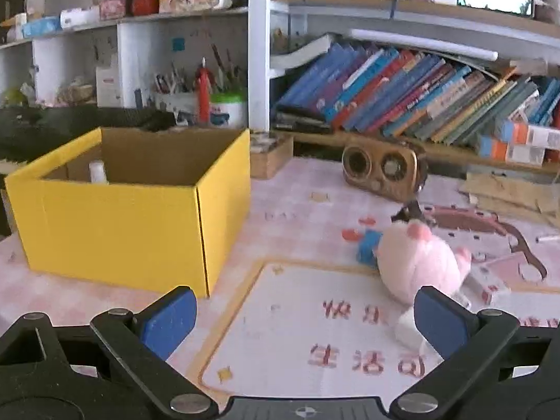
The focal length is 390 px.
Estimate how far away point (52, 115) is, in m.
0.878
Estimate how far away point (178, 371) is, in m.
0.276
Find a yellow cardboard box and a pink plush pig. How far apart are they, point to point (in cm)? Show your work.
Yellow cardboard box: pixel (163, 227), depth ≈ 33.0 cm
Pink plush pig: pixel (414, 258), depth ≈ 32.6 cm
Difference in the image plane ≈ 22.3 cm
Depth difference = 33.0 - 32.6 = 0.4 cm
Total distance = √(difference in the image plane² + depth difference²) = √(22.3² + 0.4²) = 22.3 cm
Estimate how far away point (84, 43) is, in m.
1.138
